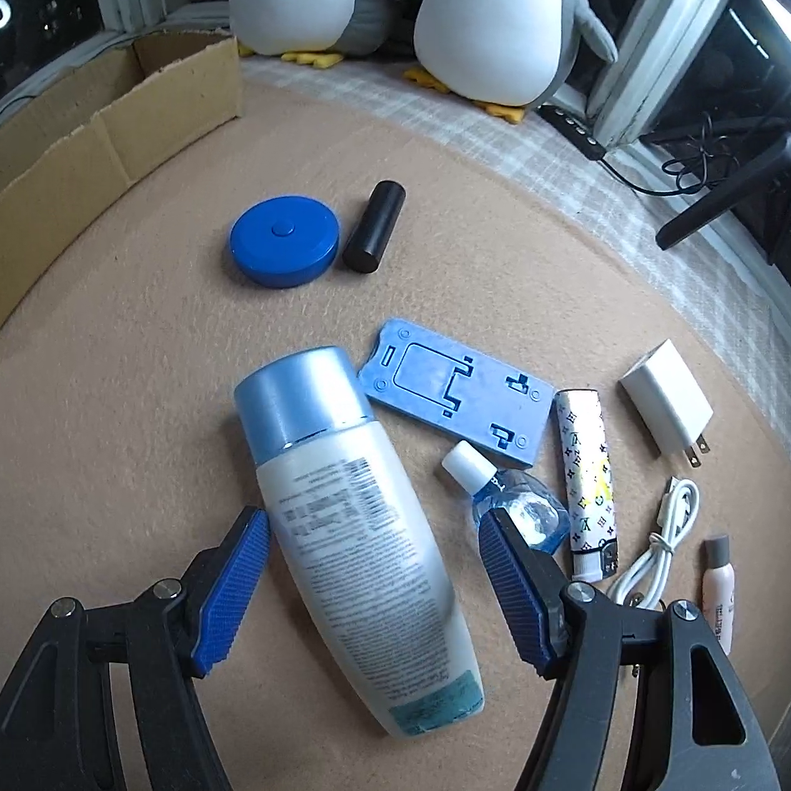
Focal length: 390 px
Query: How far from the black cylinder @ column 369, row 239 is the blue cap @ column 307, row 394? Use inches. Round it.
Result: 3
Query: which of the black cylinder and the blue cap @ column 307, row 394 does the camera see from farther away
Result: black cylinder
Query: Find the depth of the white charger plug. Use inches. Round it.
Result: 6
